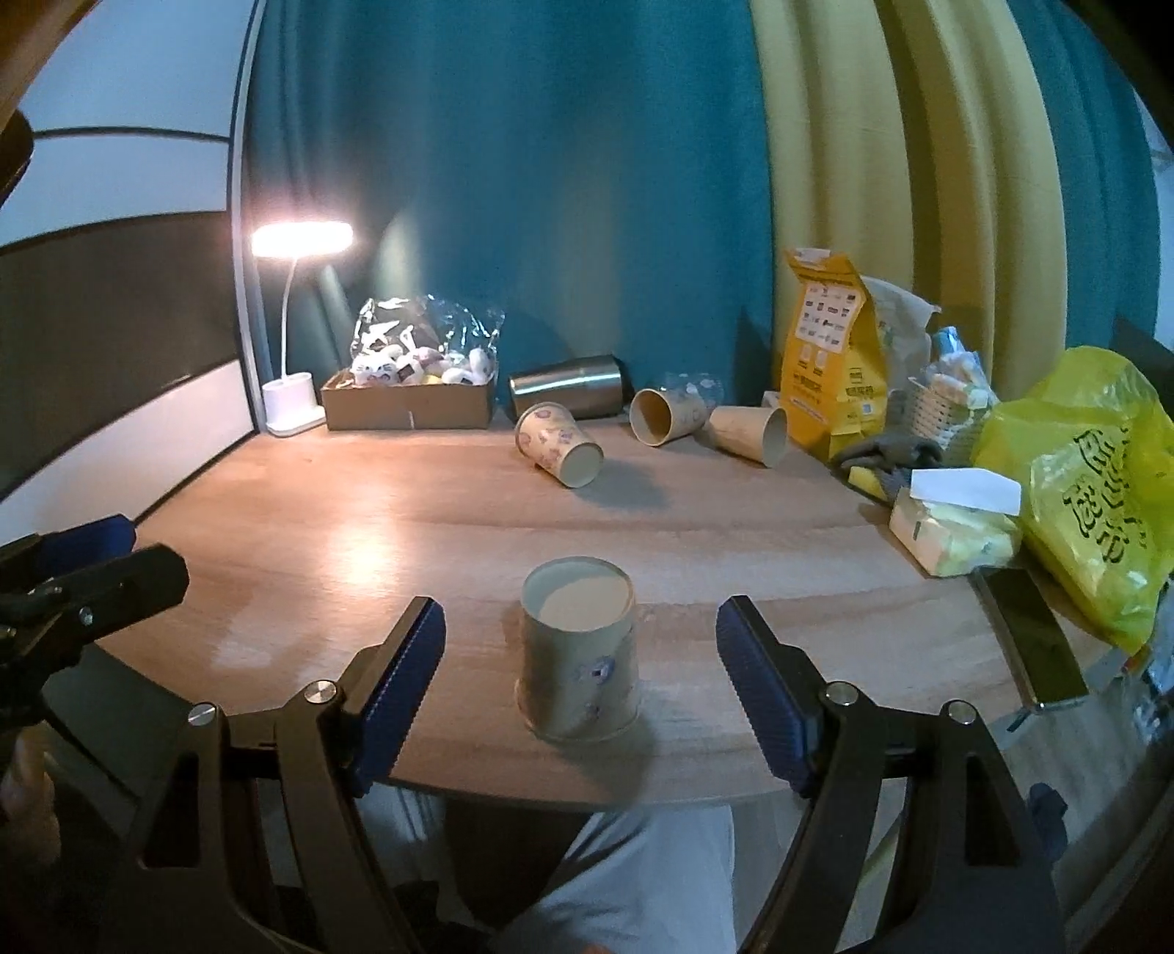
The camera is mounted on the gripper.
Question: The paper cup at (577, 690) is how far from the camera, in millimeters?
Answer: Maybe 194mm.

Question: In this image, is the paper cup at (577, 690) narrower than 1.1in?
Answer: No.

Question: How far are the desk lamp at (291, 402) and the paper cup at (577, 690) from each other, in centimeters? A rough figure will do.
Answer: Estimated: 65cm.

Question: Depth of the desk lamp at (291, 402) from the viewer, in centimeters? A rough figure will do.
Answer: About 60cm.

